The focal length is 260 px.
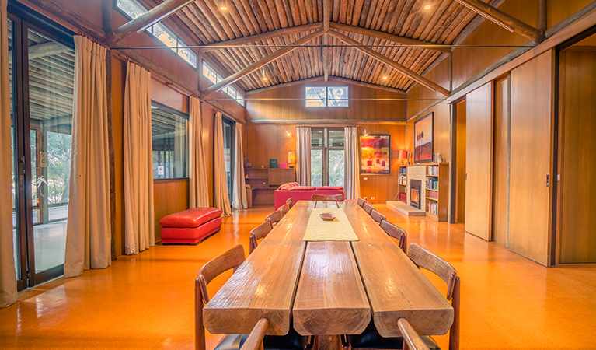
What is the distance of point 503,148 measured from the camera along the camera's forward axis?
4406 mm

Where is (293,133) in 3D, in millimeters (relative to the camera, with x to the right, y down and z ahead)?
(-176, -1570, 9953)

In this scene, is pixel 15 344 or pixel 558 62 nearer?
pixel 15 344

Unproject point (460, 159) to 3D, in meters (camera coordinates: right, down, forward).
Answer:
(3.78, -0.35, 6.12)

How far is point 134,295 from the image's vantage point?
260cm

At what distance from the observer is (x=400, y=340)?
1.31 metres

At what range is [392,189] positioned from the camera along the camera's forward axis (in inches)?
379

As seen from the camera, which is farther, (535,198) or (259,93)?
(259,93)

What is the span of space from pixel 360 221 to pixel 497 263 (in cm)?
245

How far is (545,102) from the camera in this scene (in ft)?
11.2

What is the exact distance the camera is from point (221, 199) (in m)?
7.05

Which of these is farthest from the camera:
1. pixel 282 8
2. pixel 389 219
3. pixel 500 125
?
pixel 389 219

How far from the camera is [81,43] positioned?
10.0ft

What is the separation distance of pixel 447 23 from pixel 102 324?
7.15m

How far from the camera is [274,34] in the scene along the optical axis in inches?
235

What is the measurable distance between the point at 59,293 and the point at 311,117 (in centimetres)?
842

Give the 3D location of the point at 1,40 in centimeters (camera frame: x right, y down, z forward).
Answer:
(-257, -116, 228)

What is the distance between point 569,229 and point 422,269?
2003 mm

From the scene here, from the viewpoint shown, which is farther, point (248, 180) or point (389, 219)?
point (248, 180)

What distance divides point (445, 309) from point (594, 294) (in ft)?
9.88

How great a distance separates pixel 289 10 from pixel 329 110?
4.59m

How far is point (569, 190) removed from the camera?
3.43 m

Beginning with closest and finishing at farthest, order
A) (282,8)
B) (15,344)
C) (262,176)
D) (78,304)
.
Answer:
(15,344), (78,304), (282,8), (262,176)
